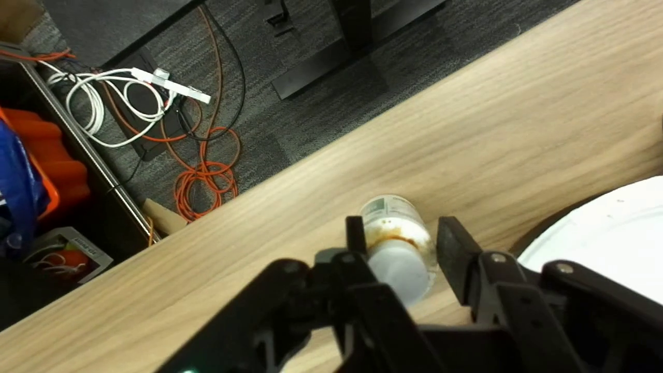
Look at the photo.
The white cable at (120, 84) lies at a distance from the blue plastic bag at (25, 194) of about 51.5 cm.
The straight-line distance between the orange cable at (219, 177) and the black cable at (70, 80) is 64.8 cm.
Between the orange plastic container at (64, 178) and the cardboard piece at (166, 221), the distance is 36.4 cm.
